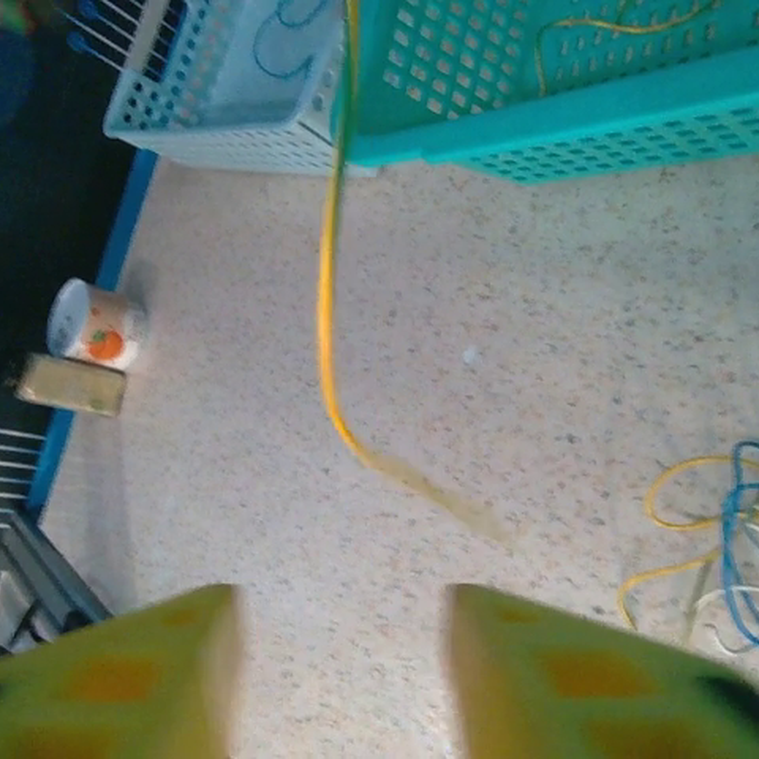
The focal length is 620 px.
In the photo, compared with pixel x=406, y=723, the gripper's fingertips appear higher.
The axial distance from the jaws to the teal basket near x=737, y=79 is 11.5 centimetres.
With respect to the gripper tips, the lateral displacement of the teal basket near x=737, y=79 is 10.5 centimetres to the right.
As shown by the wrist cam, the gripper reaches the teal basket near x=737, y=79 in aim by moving up.
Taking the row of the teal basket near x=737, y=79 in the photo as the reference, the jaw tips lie below it.
